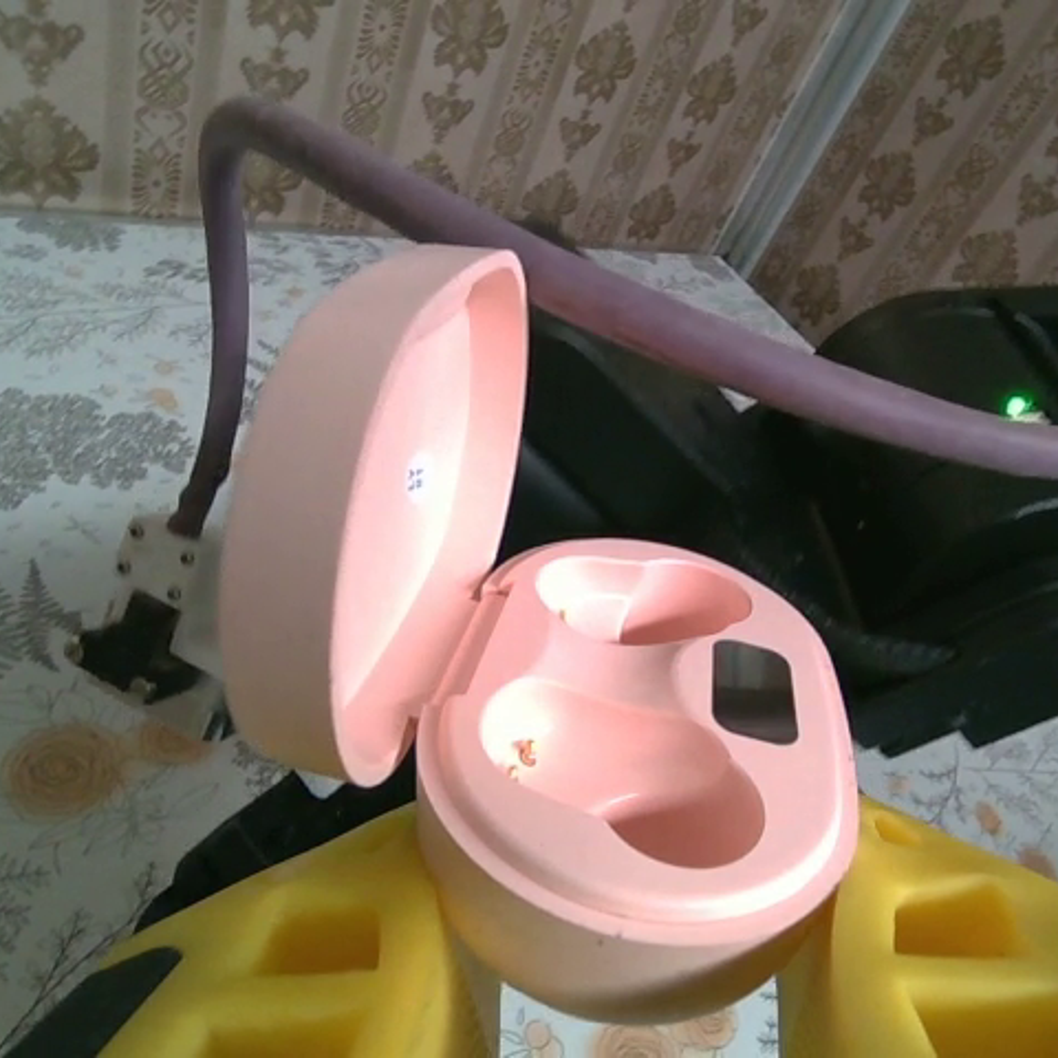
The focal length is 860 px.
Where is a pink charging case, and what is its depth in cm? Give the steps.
Position in the image: (633, 858)
Edges: (276, 367), (766, 978)
Apparent size = √((766 − 276)² + (978 − 367)²) = 783 px
Real size ≈ 6.1 cm
Distance from the camera = focal length × real size / apparent size = 860 × 6.1 / 783 = 6.7 cm
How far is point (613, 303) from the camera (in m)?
0.100
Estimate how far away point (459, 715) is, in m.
0.073
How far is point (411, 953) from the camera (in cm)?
6.2
